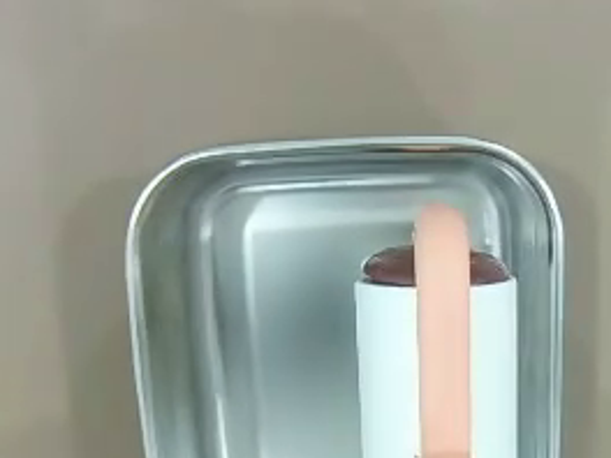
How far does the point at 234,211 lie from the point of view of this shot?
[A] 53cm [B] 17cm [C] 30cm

C

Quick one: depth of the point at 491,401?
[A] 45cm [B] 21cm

B

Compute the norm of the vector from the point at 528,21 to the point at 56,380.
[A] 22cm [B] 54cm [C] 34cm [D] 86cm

A

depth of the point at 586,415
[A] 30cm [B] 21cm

A

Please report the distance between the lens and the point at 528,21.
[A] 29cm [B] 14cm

A

